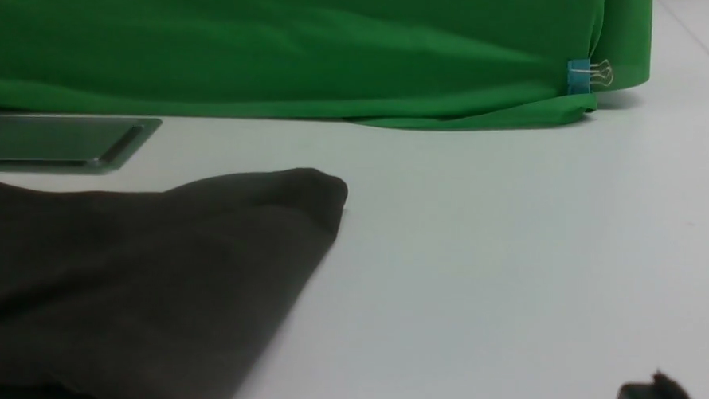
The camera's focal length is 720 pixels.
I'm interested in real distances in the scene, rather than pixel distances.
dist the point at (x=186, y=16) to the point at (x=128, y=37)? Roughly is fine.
6 cm.
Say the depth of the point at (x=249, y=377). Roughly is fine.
39 cm.
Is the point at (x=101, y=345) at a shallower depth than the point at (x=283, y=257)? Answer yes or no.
Yes.
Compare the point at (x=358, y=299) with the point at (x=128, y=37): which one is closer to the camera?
The point at (x=358, y=299).
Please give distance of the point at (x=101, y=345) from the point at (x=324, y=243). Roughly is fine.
17 cm.
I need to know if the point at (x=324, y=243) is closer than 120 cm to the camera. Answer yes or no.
Yes.
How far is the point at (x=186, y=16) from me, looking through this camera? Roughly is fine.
70 cm.
